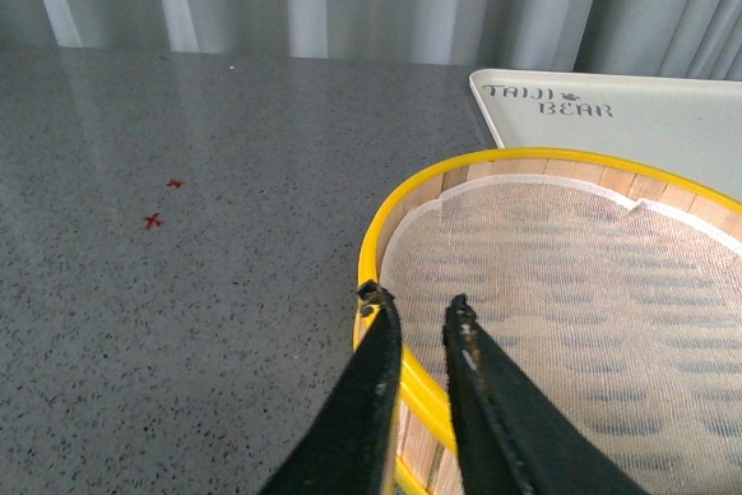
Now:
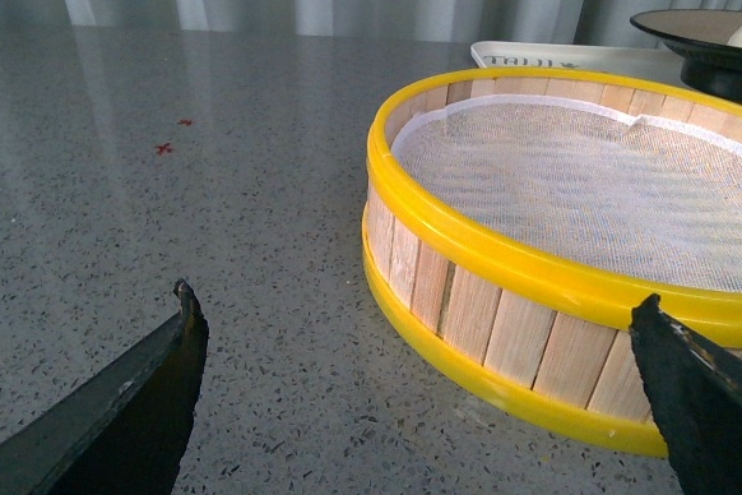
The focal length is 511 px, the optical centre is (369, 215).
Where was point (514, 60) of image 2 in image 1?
[514, 91]
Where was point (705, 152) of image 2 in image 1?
[705, 245]
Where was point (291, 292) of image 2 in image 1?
[282, 418]
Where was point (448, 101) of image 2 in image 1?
[443, 188]
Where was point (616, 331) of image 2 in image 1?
out of view
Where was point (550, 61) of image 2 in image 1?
[550, 92]
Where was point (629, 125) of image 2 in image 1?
[628, 209]
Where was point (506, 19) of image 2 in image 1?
[507, 38]
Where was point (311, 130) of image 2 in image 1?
[304, 193]
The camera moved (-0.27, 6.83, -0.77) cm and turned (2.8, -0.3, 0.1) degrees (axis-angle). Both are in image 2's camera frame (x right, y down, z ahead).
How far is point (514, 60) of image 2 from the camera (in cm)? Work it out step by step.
Same point in image 1: (514, 91)
Lens distortion: small
With the camera's turn undone = (514, 91) rotated by (-2.8, 0.3, -0.1) degrees = (515, 117)
Parallax in y = 117 - 60 = 57 px
Pixels from centre = 117 - 215 = -98 px
Depth = (focal length * move down - pixels from centre * move ahead) / parallax = (511 * 6.83 - (-98) * (-0.77)) / 57 = (3490.13 - 75.46) / 57 = 3414.67 / 57 = 59.9 cm
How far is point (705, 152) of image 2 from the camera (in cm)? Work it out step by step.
Same point in image 1: (705, 245)
Lens distortion: small
With the camera's turn undone = (705, 245) rotated by (-2.8, 0.3, -0.1) degrees = (710, 270)
Parallax in y = 270 - 152 = 118 px
Pixels from centre = 270 - 215 = 55 px
Depth = (focal length * move down - pixels from centre * move ahead) / parallax = (511 * 6.83 - 55 * (-0.77)) / 118 = (3490.13 - (-42.35)) / 118 = 3532.48 / 118 = 29.9 cm
